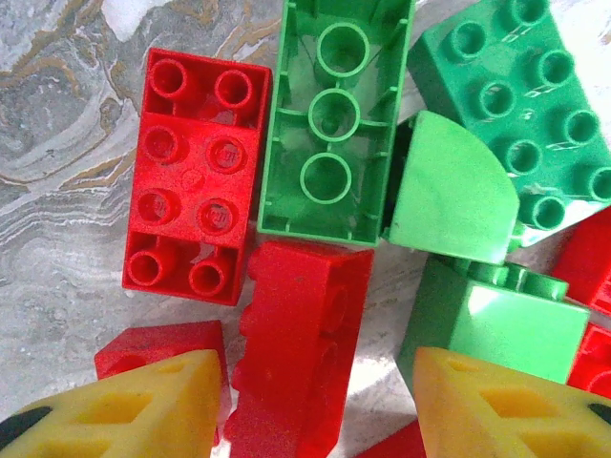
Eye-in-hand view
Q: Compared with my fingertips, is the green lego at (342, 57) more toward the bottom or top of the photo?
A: top
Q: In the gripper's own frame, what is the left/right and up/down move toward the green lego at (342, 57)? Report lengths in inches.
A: 0.3 to the right / 2.8 up
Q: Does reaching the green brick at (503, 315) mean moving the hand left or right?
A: right
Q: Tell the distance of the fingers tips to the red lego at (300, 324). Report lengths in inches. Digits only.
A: 0.6
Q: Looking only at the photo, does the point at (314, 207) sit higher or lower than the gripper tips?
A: higher
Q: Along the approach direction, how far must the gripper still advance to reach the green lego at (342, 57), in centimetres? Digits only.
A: 4.7
